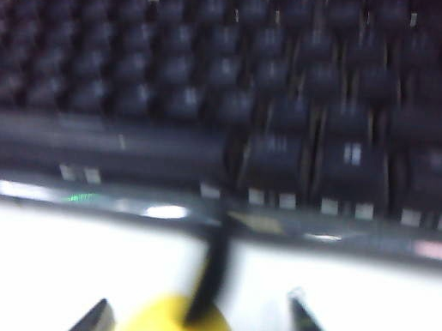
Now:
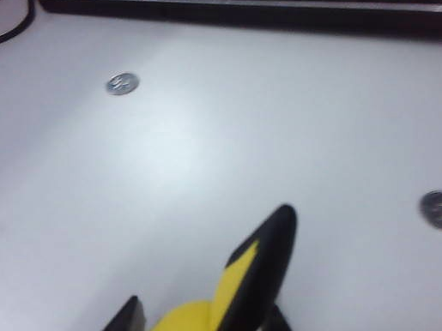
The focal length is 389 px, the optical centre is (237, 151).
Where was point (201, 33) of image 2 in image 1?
[87, 237]
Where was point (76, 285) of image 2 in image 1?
out of view
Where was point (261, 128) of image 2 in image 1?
out of view
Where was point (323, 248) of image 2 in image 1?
out of view
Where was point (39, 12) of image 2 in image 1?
out of view
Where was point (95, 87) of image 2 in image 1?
out of view
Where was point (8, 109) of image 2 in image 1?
out of view
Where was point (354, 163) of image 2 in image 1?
out of view
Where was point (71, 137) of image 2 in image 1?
out of view
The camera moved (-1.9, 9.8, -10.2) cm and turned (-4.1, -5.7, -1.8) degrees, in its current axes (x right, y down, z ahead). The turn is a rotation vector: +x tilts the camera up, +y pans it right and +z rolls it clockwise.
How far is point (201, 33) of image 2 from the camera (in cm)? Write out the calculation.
Same point in image 1: (87, 237)
Lens distortion: small
Corrected for the turn = (87, 237) rotated by (4.1, 5.7, 1.8) degrees = (129, 202)
Parallax in y = 202 - 33 = 169 px
Pixels from centre = 202 - 151 = 51 px
Depth = (focal length * move down - pixels from centre * move ahead) / parallax = (389 * 9.8 - 51 * (-10.2)) / 169 = (3812.2 - (-520.2)) / 169 = 4332.4 / 169 = 25.6 cm
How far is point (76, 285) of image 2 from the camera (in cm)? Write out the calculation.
Same point in image 1: out of view, so can't triangulate
Depth by eye: about 15.1 cm
